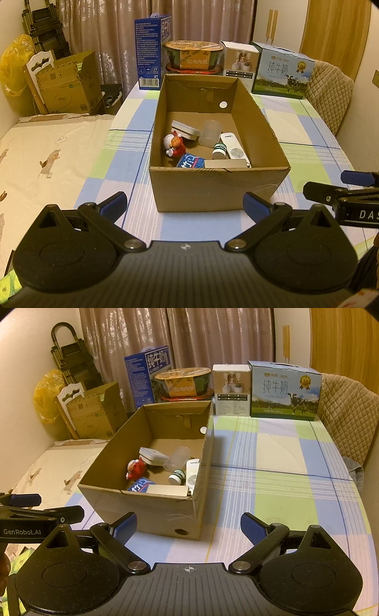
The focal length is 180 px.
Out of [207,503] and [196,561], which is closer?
[196,561]

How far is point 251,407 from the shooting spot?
0.592m

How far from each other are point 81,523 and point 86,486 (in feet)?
0.536

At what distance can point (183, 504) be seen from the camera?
23.6 centimetres

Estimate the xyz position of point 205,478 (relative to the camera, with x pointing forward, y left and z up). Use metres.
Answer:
(0.348, -0.031, -0.012)

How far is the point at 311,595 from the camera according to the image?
0.035 meters

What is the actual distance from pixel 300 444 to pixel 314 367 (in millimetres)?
410

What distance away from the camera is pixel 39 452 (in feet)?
4.026

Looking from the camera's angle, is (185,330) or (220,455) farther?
(185,330)

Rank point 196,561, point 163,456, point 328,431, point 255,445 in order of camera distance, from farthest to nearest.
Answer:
point 328,431, point 255,445, point 163,456, point 196,561

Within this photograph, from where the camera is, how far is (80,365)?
1384 mm

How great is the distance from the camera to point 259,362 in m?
0.529

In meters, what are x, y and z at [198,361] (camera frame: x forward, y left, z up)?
(1.347, -0.077, 0.973)

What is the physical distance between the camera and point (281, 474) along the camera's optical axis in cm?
40.6

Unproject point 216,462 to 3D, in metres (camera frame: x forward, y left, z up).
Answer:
(0.468, -0.071, 0.024)

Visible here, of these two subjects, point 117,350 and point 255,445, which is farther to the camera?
point 117,350

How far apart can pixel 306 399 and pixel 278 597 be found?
693mm

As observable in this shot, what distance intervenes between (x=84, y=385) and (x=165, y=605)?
1.836 meters

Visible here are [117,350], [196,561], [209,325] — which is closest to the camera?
[196,561]

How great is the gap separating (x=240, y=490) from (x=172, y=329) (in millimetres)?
1459

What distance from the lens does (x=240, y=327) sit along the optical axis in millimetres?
1028

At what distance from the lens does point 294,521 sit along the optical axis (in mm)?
309

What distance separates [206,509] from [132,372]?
0.553m
